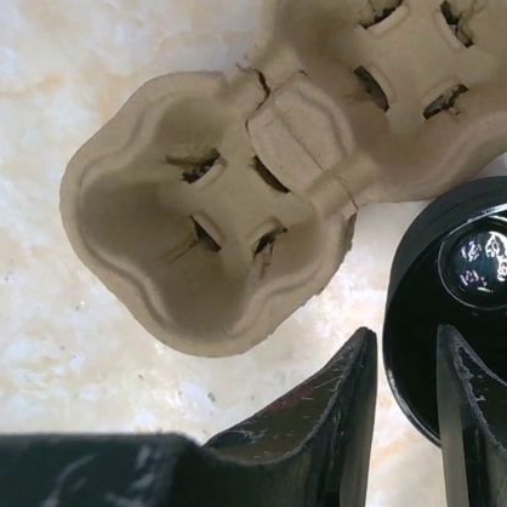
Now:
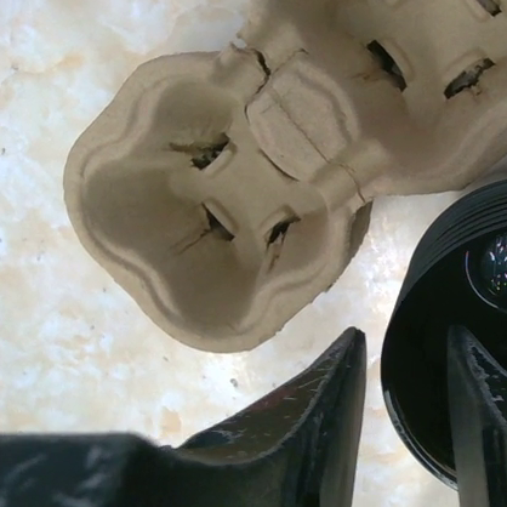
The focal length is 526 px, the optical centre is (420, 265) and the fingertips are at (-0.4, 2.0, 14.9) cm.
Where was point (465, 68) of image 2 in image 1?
[442, 92]
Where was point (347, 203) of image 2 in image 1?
[341, 210]
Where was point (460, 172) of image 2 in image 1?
[444, 181]
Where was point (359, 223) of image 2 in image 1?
[349, 230]
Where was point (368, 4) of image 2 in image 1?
[355, 33]
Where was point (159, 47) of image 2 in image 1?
[143, 69]
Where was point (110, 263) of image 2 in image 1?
[104, 271]
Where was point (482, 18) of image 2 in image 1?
[457, 49]
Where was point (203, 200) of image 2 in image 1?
[191, 213]
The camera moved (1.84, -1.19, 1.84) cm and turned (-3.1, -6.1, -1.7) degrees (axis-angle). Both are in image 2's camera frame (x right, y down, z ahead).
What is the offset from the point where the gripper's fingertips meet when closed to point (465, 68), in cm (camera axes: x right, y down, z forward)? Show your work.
Same point in image 1: (442, 92)
Lens distortion: small
With the camera's turn undone = (442, 92) rotated by (3.1, 6.1, 1.7) degrees = (505, 59)
Disparity in x = 505 − 465 = 40 px
Pixels from centre = 505 − 420 = 85 px
Depth = (focal length × move right − pixels from centre × move ahead) ÷ disparity = (526 × 1.84 − 85 × 1.84) ÷ 40 = (967.84 − 156.4) ÷ 40 = 811.44 ÷ 40 = 20.3 cm
Right of the camera = (x − centre x) × depth ÷ focal length = (465 − 420) × 20.3 ÷ 526 = 1.7 cm
Down from the camera = (y − centre y) × depth ÷ focal length = (68 − 265) × 20.3 ÷ 526 = -7.6 cm
From the fingertips = (right, down, depth) − fingertips = (1.7, -7.6, 20.3) − (-0.4, 2.0, 14.9) = (2.1, -9.6, 5.4) cm
If I closed now, would that point be between the fingertips? no
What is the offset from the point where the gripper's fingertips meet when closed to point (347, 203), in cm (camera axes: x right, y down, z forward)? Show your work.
Same point in image 1: (341, 210)
Lens distortion: small
With the camera's turn undone = (341, 210) rotated by (3.1, 6.1, 1.7) degrees = (399, 180)
Disparity in x = 399 − 347 = 52 px
Pixels from centre = 399 − 420 = -21 px
Depth = (focal length × move right − pixels from centre × move ahead) ÷ disparity = (526 × 1.84 − (-21) × 1.84) ÷ 52 = (967.84 − (-38.64)) ÷ 52 = 1006.48 ÷ 52 = 19.4 cm
Right of the camera = (x − centre x) × depth ÷ focal length = (347 − 420) × 19.4 ÷ 526 = -2.7 cm
Down from the camera = (y − centre y) × depth ÷ focal length = (203 − 265) × 19.4 ÷ 526 = -2.3 cm
From the fingertips = (right, down, depth) − fingertips = (-2.7, -2.3, 19.4) − (-0.4, 2.0, 14.9) = (-2.3, -4.3, 4.5) cm
If I closed now, would that point be between the fingertips? no
